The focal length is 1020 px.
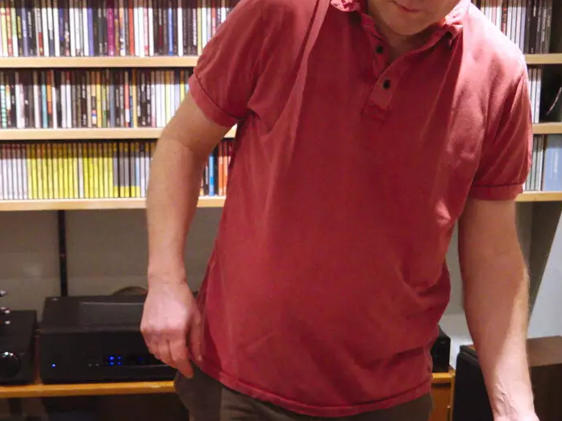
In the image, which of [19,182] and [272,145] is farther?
[19,182]

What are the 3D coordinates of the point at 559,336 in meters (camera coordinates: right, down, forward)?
(0.77, 0.35, 2.77)

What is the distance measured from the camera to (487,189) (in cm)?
155

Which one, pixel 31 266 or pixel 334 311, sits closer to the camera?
pixel 334 311

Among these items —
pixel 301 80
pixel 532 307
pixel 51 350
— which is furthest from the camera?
pixel 532 307

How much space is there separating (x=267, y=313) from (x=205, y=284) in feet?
0.61

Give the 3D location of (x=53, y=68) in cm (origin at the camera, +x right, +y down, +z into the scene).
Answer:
(-58, -36, 264)

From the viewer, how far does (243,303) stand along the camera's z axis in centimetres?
153

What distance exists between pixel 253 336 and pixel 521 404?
1.33ft

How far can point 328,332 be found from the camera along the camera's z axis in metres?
1.50

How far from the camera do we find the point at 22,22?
264cm

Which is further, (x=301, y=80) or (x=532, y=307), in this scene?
(x=532, y=307)

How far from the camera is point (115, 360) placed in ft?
8.31

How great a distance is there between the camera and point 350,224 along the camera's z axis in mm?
1461

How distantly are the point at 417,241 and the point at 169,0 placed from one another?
1.40 m

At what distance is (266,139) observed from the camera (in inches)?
58.7

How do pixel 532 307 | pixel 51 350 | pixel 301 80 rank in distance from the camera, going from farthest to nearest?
pixel 532 307
pixel 51 350
pixel 301 80

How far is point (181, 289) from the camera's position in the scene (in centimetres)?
148

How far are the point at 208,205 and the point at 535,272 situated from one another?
1037 millimetres

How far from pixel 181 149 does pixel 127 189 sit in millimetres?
1200

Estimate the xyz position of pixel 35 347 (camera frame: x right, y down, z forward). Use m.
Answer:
(-0.64, 0.36, 2.66)

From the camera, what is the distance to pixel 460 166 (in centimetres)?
149

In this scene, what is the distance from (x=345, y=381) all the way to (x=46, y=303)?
56.1 inches
